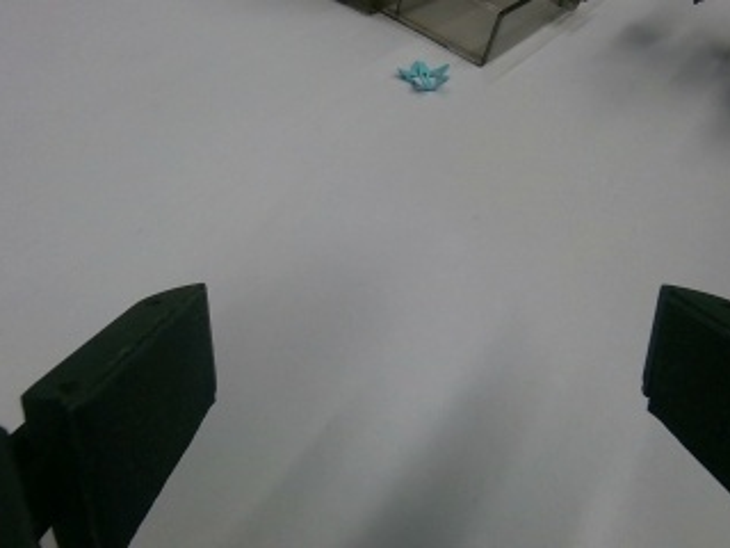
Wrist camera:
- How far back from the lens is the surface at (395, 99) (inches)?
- The surface at (395, 99) sits about 10 in away.
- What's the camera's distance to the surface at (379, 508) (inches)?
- The depth is 5 in.
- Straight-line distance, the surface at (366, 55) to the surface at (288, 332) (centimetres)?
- It comes to 18 cm.
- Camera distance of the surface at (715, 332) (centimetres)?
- Looks like 7 cm.
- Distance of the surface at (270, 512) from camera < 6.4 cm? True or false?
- False.
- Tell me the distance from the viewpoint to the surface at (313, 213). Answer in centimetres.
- It's 19 cm away.
